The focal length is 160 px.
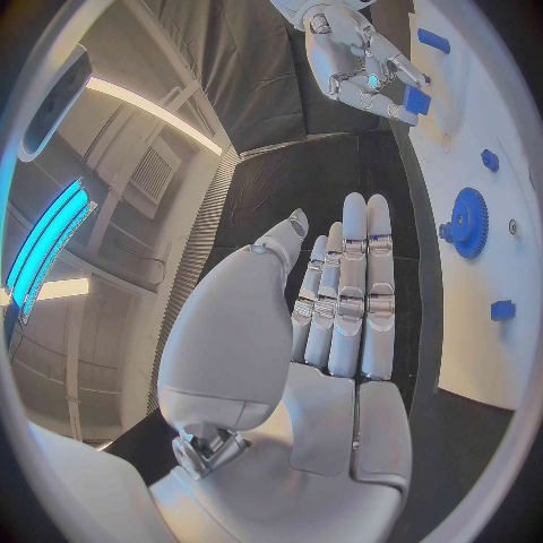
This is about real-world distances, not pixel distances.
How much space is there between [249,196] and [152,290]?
138.4 cm

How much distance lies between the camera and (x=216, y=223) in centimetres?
125.6

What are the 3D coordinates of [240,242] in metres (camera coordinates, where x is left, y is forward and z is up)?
(0.231, 1.043, 0.174)

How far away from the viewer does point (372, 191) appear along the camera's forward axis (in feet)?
2.244

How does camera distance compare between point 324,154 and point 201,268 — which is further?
point 201,268

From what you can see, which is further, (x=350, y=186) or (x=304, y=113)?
(x=304, y=113)

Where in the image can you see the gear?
(467,222)

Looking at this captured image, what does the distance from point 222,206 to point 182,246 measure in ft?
1.900

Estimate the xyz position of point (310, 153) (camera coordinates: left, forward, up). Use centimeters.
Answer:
(-27.7, 99.1, 72.3)

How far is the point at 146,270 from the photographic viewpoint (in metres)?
1.505

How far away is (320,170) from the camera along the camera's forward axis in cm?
90.3

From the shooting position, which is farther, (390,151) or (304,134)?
(304,134)

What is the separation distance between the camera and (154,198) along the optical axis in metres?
1.602

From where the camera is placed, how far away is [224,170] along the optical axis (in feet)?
4.946

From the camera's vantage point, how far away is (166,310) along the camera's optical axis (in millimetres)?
1282

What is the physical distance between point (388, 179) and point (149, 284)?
7.607ft

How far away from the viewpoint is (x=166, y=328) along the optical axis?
119.4 cm

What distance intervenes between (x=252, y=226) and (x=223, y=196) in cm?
55.1
